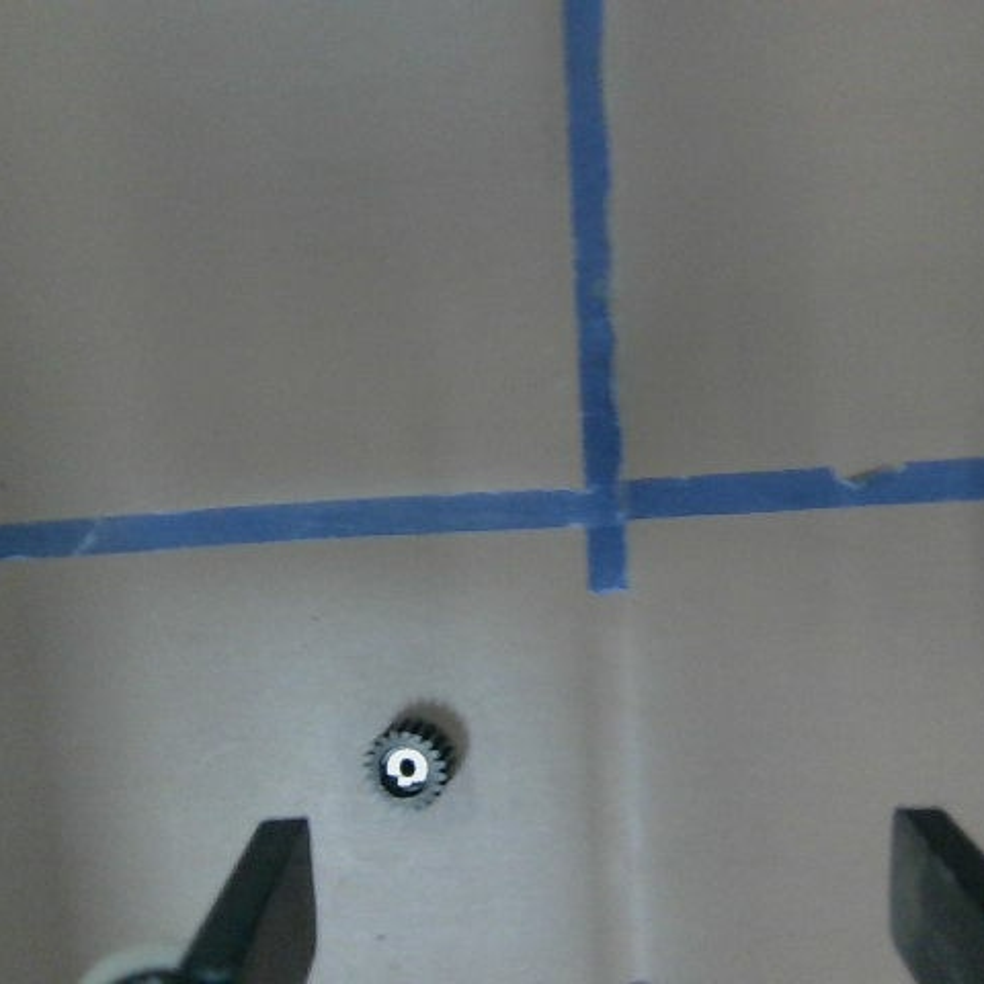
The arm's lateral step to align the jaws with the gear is 1.7 inches to the left.
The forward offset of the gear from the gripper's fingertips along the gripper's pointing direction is 3.3 inches.
